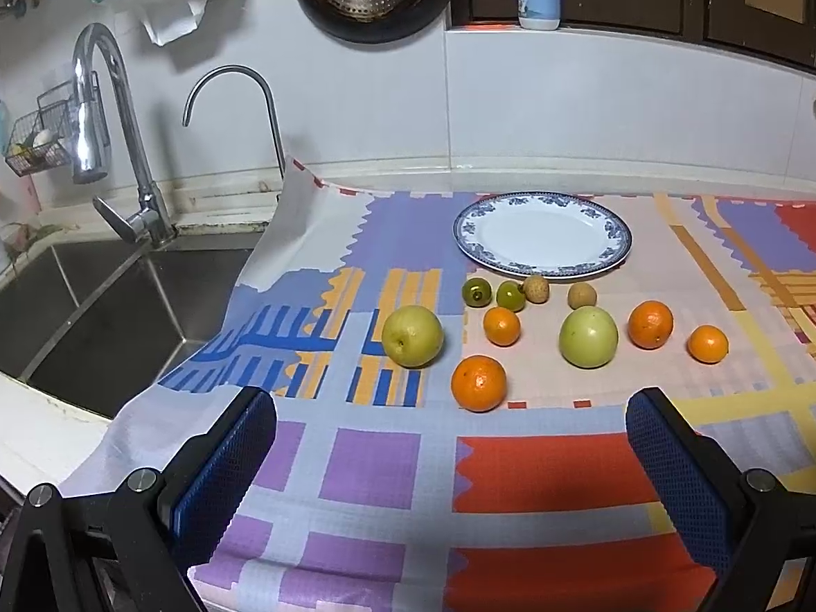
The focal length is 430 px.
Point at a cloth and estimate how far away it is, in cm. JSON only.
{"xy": [400, 522], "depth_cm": 22.6}
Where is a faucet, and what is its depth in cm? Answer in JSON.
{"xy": [92, 159], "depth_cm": 33.4}
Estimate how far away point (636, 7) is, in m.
0.51
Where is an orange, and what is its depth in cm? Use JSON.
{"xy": [476, 378], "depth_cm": 28.8}
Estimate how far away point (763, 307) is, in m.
0.38
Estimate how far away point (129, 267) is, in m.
0.55
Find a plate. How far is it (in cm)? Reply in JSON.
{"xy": [550, 234], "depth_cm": 51.9}
